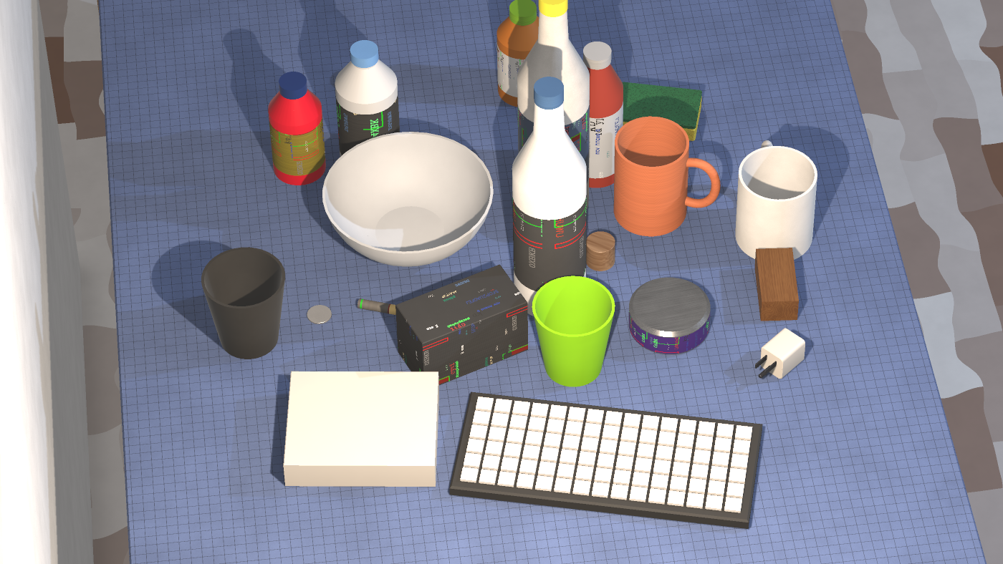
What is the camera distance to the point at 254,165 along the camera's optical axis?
369.5 cm

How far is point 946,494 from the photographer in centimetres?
336.2

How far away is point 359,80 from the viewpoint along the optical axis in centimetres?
359.5

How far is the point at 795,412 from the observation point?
3.44m

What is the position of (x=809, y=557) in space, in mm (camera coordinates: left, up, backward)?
(-304, -272, -3311)

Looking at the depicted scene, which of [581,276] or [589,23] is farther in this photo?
[589,23]

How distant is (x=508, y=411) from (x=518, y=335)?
95 millimetres

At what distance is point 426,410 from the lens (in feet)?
11.16

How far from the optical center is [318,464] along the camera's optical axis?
3356 mm

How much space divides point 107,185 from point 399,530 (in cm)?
135.2

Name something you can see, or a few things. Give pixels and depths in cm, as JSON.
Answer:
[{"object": "can", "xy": [669, 315], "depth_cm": 348.6}]

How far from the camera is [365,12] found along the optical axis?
3863 millimetres

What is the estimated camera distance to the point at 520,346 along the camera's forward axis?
137.48 inches

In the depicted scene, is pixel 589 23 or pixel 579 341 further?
pixel 589 23

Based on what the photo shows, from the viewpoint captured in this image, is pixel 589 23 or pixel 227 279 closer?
pixel 227 279

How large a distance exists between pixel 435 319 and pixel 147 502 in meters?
0.35

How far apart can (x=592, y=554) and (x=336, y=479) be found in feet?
0.89

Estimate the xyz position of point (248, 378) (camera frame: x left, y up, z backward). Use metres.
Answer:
(0.262, -0.101, -3.481)
